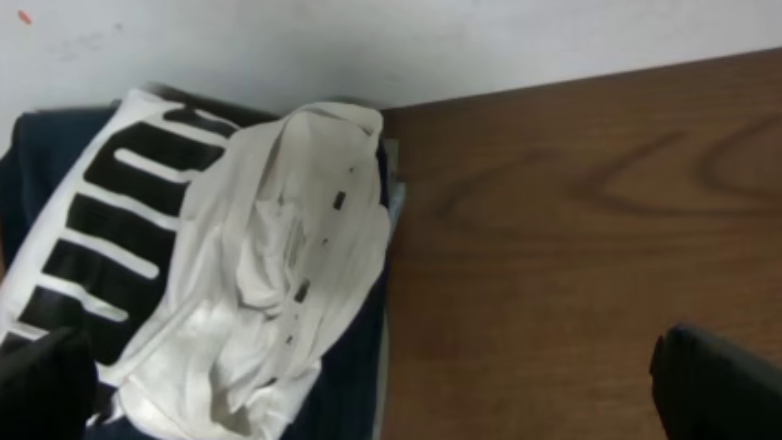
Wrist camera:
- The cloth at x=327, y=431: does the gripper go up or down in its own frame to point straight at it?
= down
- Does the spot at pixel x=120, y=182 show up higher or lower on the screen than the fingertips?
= higher
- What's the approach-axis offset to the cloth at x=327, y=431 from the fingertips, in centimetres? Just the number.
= 17.1
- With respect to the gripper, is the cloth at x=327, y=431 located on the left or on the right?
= left
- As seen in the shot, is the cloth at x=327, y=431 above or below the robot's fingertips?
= below
